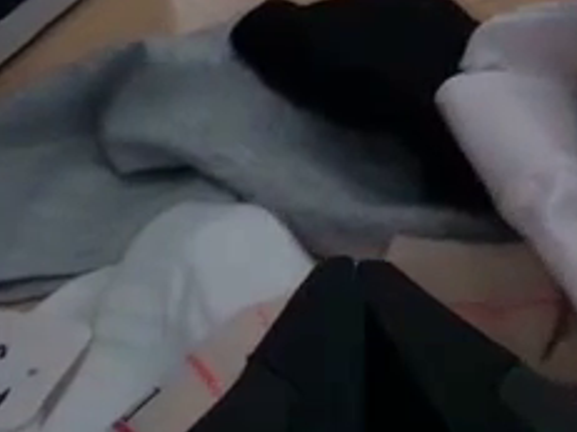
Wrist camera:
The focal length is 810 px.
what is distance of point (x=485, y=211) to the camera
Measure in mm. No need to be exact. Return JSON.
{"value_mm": 240}
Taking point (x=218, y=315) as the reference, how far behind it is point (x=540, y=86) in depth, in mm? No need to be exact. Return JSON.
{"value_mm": 47}
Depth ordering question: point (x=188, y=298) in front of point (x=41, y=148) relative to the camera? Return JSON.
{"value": true}
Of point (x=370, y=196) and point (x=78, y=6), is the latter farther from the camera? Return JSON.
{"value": true}
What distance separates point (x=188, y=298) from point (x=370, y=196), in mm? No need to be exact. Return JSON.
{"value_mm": 71}
